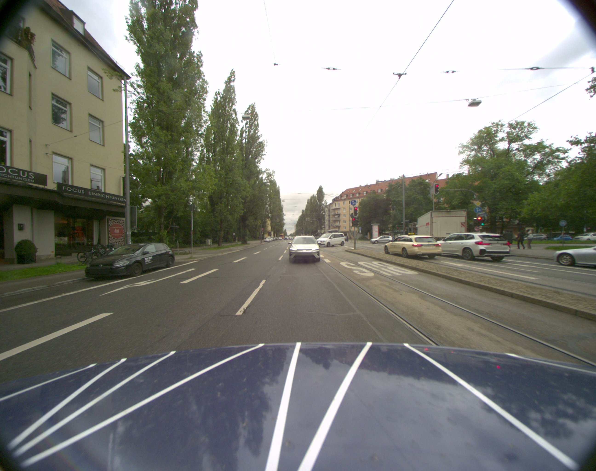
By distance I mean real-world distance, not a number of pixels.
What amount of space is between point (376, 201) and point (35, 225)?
61.2 meters

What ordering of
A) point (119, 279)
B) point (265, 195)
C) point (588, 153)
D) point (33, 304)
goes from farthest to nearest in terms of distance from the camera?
point (265, 195), point (588, 153), point (119, 279), point (33, 304)

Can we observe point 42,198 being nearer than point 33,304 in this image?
No

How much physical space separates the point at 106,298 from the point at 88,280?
3.07 m

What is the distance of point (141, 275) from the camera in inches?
389

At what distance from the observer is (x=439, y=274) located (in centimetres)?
753

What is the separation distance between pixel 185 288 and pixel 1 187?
13261 mm

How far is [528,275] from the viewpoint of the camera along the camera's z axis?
311 inches

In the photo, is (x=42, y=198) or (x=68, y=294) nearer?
(x=68, y=294)

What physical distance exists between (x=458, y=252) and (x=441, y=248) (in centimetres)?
145

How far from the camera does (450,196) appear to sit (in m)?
49.1

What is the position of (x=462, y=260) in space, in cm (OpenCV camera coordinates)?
(977, 137, 1249)

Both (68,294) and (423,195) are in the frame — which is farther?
(423,195)

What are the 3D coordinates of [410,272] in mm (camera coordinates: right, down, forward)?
(4639, 1457, 8705)

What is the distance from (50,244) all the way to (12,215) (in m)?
3.42

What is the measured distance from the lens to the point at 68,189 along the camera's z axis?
15298 millimetres

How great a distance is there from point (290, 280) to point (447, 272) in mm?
5879

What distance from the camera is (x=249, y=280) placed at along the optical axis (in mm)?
8042

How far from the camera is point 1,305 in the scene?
19.5 feet

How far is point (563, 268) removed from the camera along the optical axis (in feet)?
31.9

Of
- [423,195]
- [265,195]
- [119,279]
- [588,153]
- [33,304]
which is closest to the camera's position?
[33,304]

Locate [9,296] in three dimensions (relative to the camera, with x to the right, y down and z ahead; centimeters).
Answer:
(-910, 182, 656)

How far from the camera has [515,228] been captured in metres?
60.2
